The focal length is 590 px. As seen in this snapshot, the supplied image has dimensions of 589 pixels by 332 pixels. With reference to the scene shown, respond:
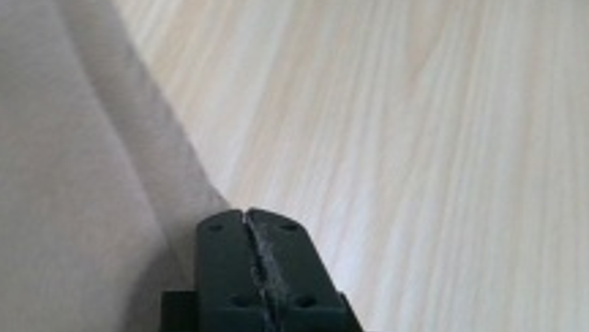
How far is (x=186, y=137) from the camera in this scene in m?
0.14

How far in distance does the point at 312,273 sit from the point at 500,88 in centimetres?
12.5

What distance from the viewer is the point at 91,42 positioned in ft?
0.45

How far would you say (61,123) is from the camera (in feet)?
0.41

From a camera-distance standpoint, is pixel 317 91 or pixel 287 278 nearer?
pixel 287 278

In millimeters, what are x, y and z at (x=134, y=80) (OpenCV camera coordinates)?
(-38, -20, 138)

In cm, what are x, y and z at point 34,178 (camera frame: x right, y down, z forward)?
(-5.4, 0.2, 11.6)

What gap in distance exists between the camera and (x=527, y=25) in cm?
21.3

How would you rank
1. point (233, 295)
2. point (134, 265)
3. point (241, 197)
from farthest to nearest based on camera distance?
point (241, 197), point (134, 265), point (233, 295)

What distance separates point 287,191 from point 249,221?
0.03 m

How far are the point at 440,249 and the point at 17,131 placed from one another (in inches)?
4.11

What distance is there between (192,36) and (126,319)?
0.247 feet

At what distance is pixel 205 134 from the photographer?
139 millimetres

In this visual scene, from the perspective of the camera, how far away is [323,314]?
8.0 centimetres

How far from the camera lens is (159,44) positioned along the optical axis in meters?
0.15

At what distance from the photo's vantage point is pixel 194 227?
0.11 m

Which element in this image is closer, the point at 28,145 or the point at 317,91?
the point at 28,145

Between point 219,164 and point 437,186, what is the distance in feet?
0.20

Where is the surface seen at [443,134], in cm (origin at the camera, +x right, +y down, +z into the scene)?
(4.0, -0.8, 17.3)

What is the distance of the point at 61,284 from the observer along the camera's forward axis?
0.11m

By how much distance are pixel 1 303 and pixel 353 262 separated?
78 mm

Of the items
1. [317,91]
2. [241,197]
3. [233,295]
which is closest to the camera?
[233,295]
